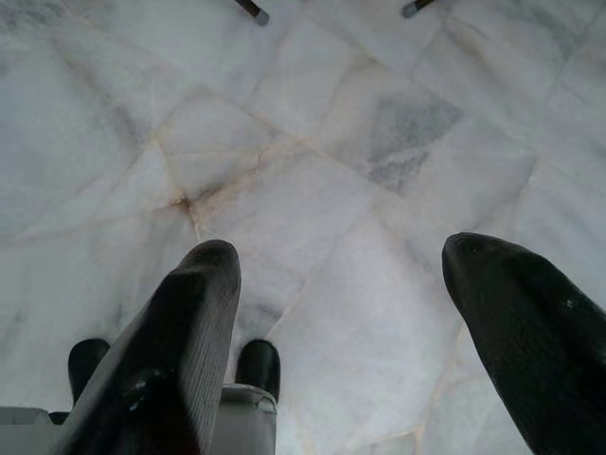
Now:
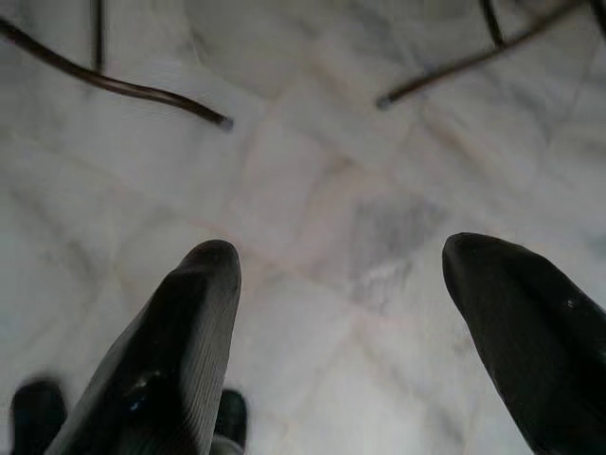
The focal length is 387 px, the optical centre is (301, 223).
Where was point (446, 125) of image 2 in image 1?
[468, 36]
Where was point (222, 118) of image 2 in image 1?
[258, 11]
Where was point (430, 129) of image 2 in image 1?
[452, 38]
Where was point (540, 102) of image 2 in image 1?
[560, 21]
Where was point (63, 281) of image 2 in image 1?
[108, 141]
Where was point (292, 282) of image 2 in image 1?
[317, 158]
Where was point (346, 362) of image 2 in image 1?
[362, 231]
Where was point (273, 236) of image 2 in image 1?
[301, 118]
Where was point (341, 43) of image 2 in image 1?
out of view
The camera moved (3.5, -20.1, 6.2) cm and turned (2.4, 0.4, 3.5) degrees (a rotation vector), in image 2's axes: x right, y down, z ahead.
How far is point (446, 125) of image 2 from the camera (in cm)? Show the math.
In image 1: (468, 36)
Lens distortion: small
With the camera's turn undone = (468, 36) rotated by (-2.4, -0.4, -3.5) degrees = (451, 47)
Shift in y = 47 - 125 = -78 px
Pixels from centre = 47 - 223 = -176 px
Depth = (focal length * move down - pixels from centre * move ahead) / shift = (387 * (-20.1) - (-176) * 6.2) / (-78) = (-7778.7 - (-1091.2)) / (-78) = -6687.5 / (-78) = 85.7 cm
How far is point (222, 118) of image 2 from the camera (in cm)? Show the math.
In image 1: (258, 11)
Lens distortion: small
With the camera's turn undone = (258, 11) rotated by (-2.4, -0.4, -3.5) degrees = (244, 34)
Shift in y = 34 - 118 = -84 px
Pixels from centre = 34 - 223 = -189 px
Depth = (focal length * move down - pixels from centre * move ahead) / shift = (387 * (-20.1) - (-189) * 6.2) / (-84) = (-7778.7 - (-1171.8)) / (-84) = -6606.9 / (-84) = 78.7 cm
